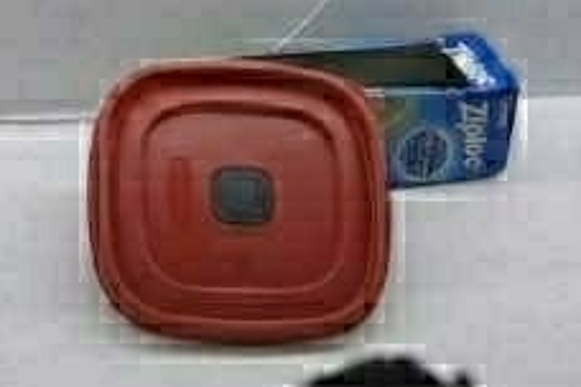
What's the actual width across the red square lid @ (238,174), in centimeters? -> It's about 14 cm across.
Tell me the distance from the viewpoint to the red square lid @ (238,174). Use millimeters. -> It's 790 mm away.
